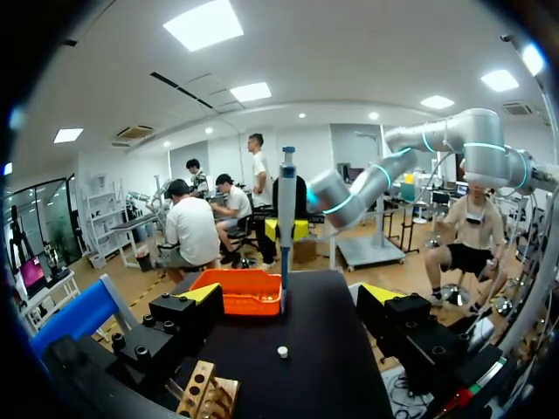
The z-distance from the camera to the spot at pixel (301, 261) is 2418 millimetres.
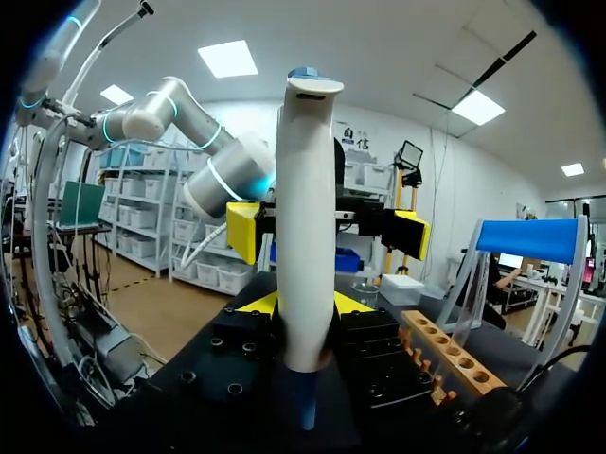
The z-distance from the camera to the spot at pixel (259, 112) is 2466 millimetres.
